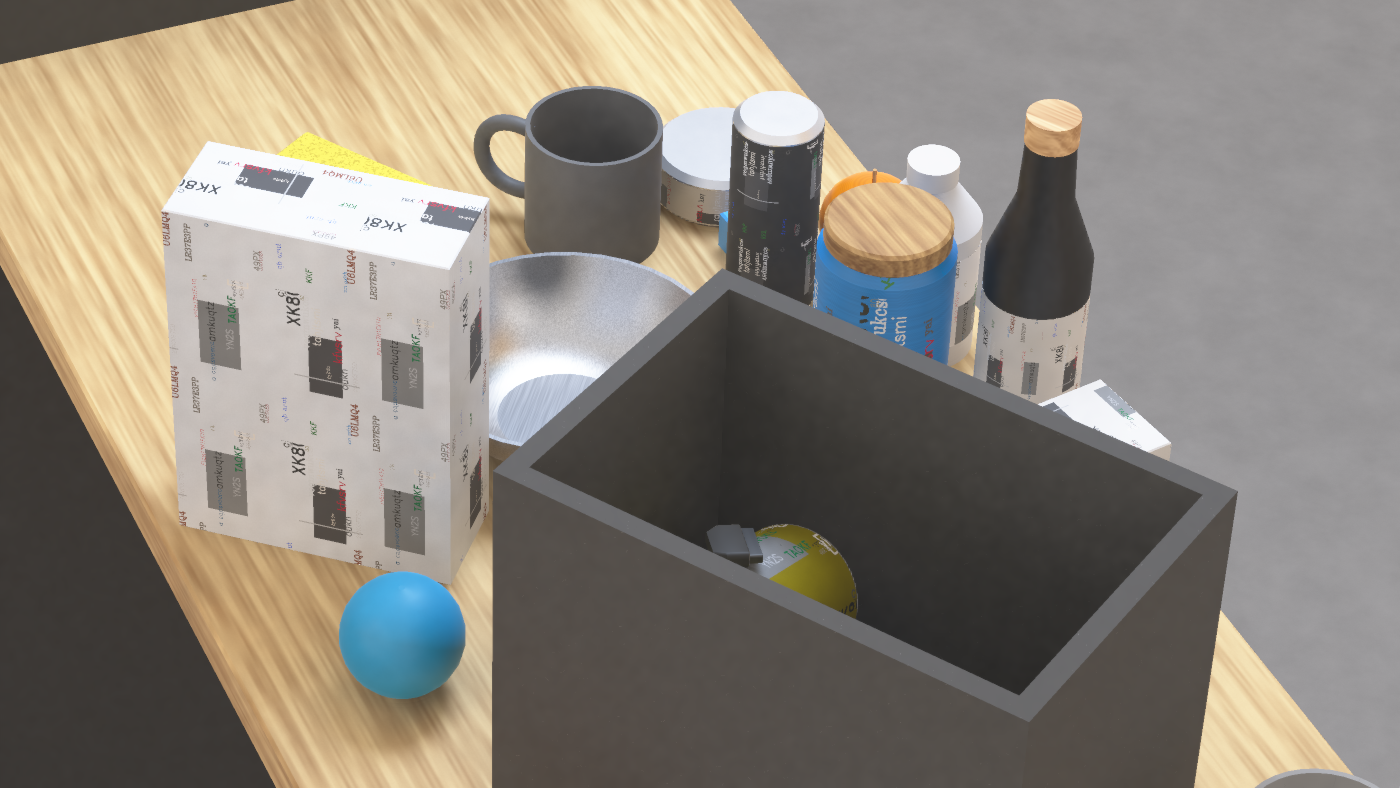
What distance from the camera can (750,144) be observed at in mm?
2421

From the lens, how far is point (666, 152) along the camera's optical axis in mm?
2568

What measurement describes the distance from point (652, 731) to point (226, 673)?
0.974 feet

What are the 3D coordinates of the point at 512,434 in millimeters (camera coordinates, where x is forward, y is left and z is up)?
(2404, 106, -23)

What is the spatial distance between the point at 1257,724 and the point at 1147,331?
1.695 metres

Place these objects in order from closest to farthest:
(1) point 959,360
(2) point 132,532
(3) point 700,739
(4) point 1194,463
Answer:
(3) point 700,739 < (1) point 959,360 < (2) point 132,532 < (4) point 1194,463

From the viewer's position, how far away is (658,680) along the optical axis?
205.5cm

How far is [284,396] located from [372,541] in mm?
101

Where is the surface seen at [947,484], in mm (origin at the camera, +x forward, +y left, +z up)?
(2145, -125, -46)

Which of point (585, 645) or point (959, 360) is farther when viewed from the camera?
point (959, 360)

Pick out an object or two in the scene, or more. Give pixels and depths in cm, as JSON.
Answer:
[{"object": "plug", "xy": [734, 544], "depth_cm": 212.3}, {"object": "bottle", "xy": [1038, 268], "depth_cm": 230.4}]

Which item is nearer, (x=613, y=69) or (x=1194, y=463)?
(x=613, y=69)

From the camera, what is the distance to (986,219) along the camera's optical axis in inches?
159.26

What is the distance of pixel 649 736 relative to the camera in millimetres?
2081

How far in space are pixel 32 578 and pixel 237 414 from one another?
28.13 inches

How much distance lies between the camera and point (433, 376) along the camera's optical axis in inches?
87.36

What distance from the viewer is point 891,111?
417.9 cm

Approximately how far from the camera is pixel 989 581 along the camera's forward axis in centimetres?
216.4
